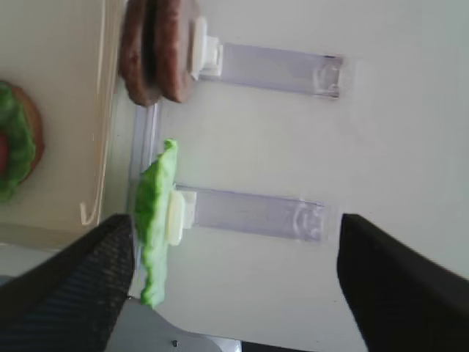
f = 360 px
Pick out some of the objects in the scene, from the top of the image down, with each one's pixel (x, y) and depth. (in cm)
1. brown toy meat patty: [174, 23], 21.0 cm
2. toy burger bun: [155, 52], 21.7 cm
3. beige plastic tray: [62, 53], 30.3 cm
4. brown toy meat patty: [137, 59], 21.6 cm
5. green toy lettuce: [15, 128], 28.5 cm
6. toy burger bun: [22, 146], 28.6 cm
7. green toy lettuce: [155, 186], 21.6 cm

